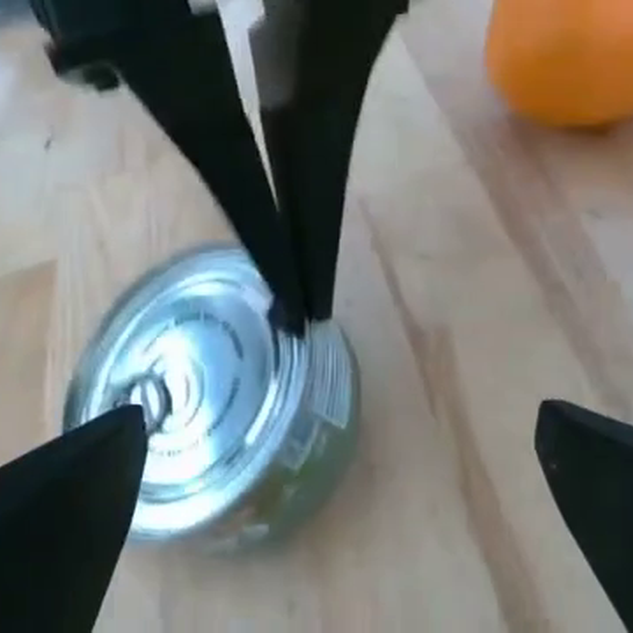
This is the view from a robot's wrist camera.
1. How far ahead along the tool axis is the can seen at (213,396) from the TCP in centimeters? Roughly is fine. Don't use digits.
three centimetres
2. sideways move needed to align with the can seen at (213,396) in centimeters? Roughly is fine. Don't use digits.
left three centimetres
